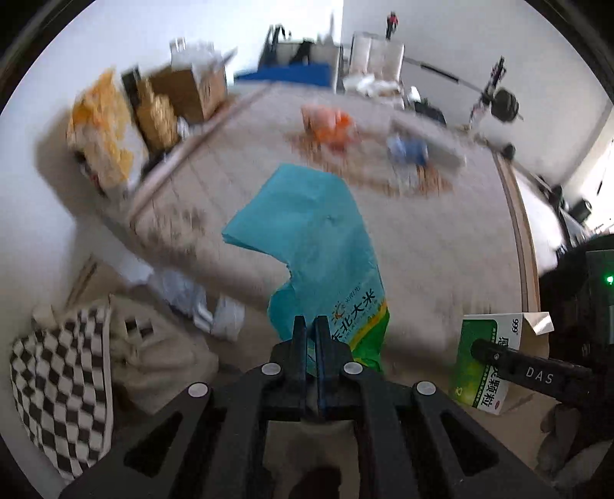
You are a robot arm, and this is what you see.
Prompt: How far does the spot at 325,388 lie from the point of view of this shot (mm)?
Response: Relative to the camera, the spot at 325,388 sits at a depth of 72 mm.

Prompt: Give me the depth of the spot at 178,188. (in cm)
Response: The spot at 178,188 sits 41 cm from the camera.

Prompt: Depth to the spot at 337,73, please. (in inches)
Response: In this image, the depth of the spot at 337,73 is roughly 34 in.

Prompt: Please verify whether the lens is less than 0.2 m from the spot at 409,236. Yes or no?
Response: No.

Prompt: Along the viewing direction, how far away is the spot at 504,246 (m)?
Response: From where the picture was taken, the spot at 504,246 is about 0.36 m away.

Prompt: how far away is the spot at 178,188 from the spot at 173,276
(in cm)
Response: The Euclidean distance from the spot at 173,276 to the spot at 178,188 measures 55 cm.

